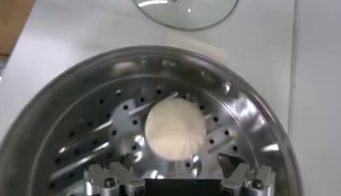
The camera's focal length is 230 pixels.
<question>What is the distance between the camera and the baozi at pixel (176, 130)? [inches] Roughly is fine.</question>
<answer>10 in</answer>
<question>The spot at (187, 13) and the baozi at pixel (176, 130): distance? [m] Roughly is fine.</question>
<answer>0.36 m</answer>
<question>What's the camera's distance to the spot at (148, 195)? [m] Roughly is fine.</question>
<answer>0.15 m</answer>
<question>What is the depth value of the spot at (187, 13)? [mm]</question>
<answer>529 mm</answer>
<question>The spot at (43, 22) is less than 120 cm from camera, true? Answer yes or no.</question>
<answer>yes</answer>
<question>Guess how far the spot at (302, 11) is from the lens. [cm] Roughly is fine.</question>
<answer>58 cm</answer>
